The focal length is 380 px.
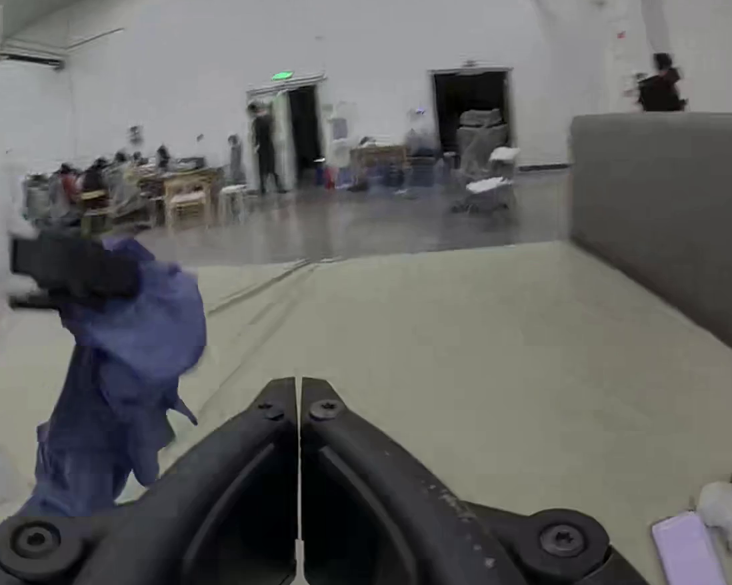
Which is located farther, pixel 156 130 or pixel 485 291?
pixel 156 130

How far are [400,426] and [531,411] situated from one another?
249 mm

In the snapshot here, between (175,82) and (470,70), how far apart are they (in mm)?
6195

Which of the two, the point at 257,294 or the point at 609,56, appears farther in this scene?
the point at 609,56

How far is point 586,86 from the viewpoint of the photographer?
581.3 centimetres

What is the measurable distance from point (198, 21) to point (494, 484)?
8.854m

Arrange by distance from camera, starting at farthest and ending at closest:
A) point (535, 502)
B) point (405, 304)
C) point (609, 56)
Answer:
point (609, 56) → point (405, 304) → point (535, 502)

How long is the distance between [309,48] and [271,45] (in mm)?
792

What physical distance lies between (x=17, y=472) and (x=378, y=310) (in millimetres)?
1011

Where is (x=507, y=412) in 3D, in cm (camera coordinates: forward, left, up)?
(67.8, -26.9, -23.2)

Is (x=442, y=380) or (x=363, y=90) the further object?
(x=363, y=90)

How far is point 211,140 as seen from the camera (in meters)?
7.042

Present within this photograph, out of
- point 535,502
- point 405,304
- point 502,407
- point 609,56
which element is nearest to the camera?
point 535,502

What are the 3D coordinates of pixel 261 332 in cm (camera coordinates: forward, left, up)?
(103.7, 28.8, -11.7)

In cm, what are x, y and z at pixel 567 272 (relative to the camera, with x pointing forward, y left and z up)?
(125.7, -72.3, 4.2)

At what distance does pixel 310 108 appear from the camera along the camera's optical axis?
6.621m

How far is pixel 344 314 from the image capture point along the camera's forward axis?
3.646 ft

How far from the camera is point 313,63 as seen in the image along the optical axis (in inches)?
245.80

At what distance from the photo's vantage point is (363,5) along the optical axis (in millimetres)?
5680

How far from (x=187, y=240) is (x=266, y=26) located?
4.770m

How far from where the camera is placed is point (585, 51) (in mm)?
5519

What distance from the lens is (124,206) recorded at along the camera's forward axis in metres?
5.137

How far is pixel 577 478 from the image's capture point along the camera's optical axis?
50.6 centimetres
